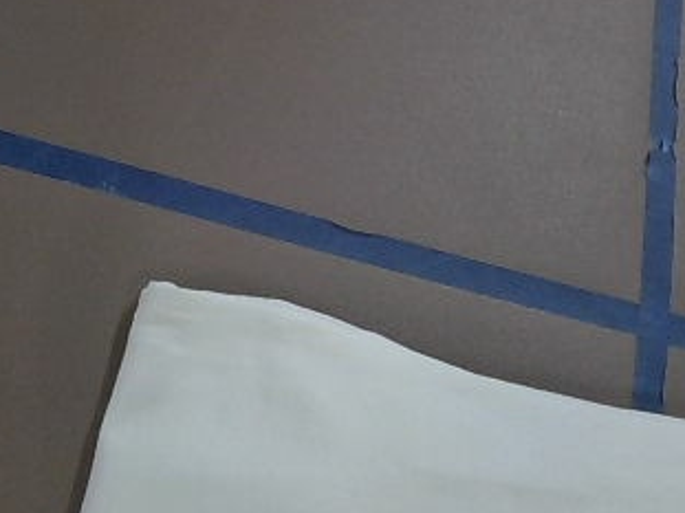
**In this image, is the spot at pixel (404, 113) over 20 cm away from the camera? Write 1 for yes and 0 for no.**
1

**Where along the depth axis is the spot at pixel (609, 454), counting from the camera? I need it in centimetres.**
29.4

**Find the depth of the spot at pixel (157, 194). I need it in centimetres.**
28.4

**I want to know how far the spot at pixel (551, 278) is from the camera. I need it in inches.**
12.2

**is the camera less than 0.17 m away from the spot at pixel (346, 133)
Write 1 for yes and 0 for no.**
0

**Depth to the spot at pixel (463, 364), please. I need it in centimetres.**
29.2

